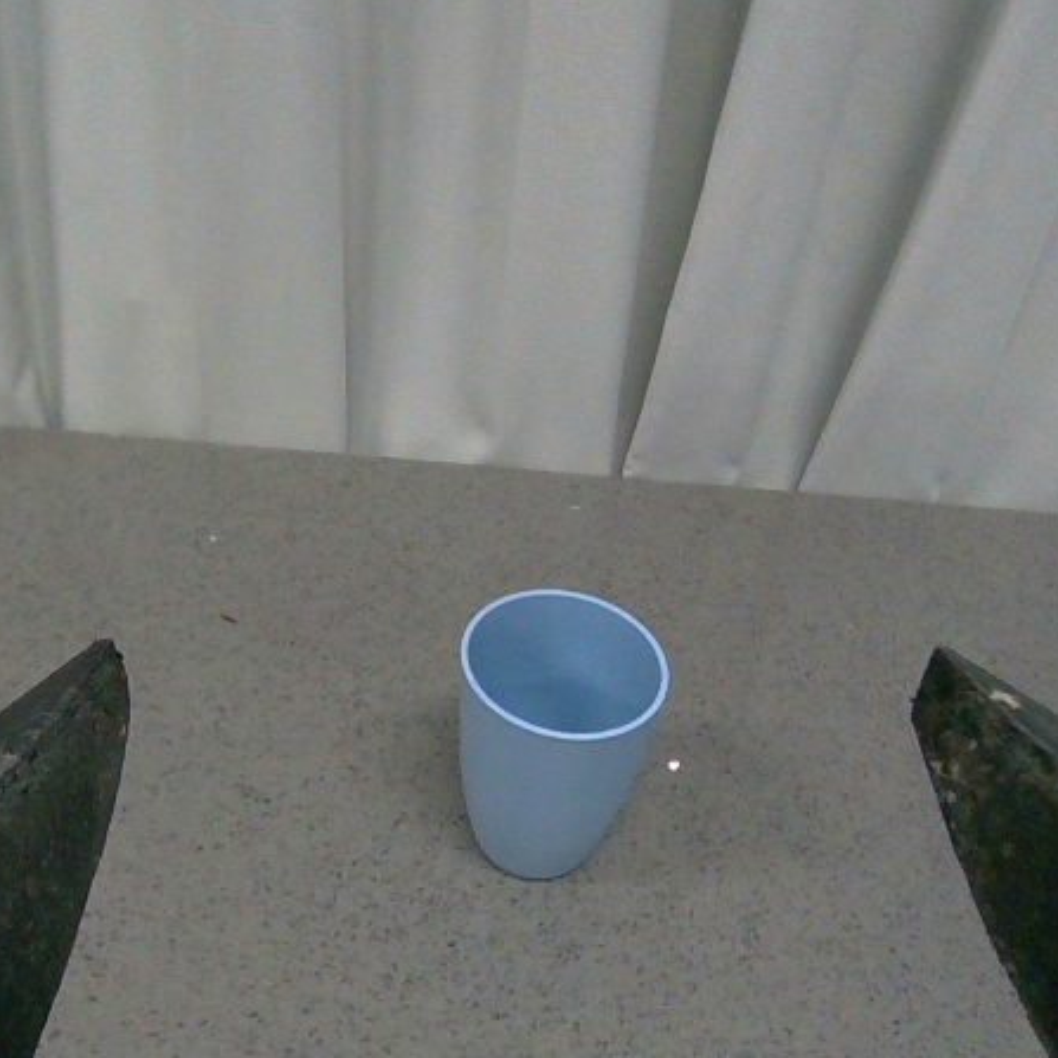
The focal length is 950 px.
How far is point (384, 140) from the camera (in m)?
0.56
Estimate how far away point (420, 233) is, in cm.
59.2
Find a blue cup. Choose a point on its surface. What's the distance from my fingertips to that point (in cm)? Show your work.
Where the fingertips would meet: at (510, 704), depth: about 10.2 cm
Blue cup: at (566, 678), depth: about 41.0 cm
Ahead = object depth - fingertip depth = 41.0 - 10.2 = 30.8 cm
Right of the fingertips: about 5.2 cm
Down from the fingertips: about 5.4 cm
Total distance = sqrt(ahead^2 + right^2 + down^2) = sqrt(30.8^2 + 5.2^2 + 5.4^2) = 31.7 cm
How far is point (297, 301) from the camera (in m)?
0.62
